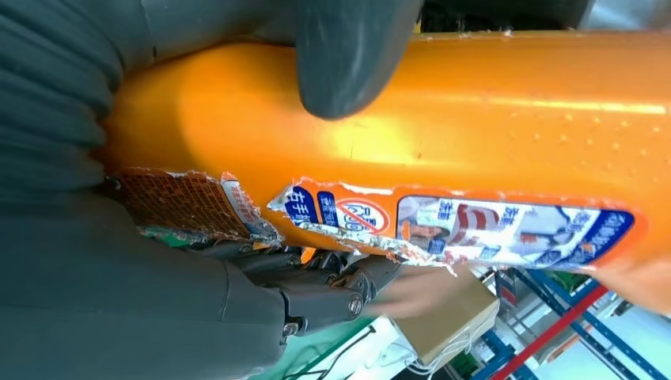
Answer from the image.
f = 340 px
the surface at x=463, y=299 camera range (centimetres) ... 70.3
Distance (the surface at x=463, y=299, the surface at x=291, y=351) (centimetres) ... 36.2
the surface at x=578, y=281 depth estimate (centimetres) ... 195.5
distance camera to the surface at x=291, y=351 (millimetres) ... 623
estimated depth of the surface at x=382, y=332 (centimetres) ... 73.6
